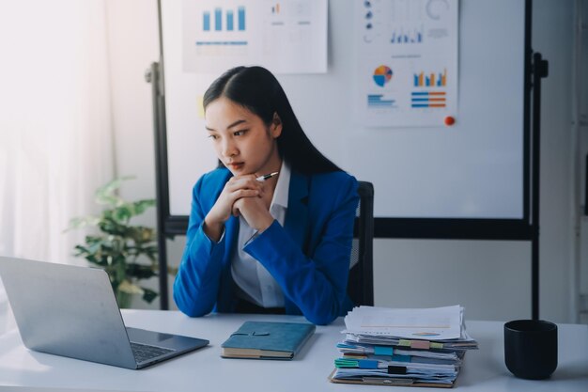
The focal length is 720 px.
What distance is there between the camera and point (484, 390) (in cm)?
110

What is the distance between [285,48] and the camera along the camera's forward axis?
104 inches

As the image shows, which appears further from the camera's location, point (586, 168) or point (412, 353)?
point (586, 168)

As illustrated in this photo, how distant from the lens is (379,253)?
2939 mm

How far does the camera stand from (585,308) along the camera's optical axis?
8.79 feet

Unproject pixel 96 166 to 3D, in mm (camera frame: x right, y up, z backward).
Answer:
(-833, 123, -3055)

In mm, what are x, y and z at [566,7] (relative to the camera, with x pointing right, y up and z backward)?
(1018, 701, -2705)

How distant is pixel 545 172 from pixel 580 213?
25cm

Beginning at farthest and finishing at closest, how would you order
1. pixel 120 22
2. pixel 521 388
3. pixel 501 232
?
pixel 120 22 > pixel 501 232 > pixel 521 388

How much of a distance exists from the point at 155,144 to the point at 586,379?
1.95m

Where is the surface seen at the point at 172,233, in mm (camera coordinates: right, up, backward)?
(-467, -144, -2781)

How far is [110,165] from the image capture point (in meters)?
3.15

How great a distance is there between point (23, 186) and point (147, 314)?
1.15 meters

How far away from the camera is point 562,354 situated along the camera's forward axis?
4.16ft

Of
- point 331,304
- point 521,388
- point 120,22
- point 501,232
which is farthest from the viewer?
point 120,22

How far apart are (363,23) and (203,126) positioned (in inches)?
27.6

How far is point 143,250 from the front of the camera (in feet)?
9.59

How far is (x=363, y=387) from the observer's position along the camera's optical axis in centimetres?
113

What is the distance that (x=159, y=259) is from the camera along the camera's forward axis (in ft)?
9.16

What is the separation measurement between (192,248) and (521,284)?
5.56 feet

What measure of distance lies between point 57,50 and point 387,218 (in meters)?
1.40

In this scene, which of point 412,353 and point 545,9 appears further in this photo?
point 545,9

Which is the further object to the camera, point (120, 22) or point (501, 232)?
point (120, 22)
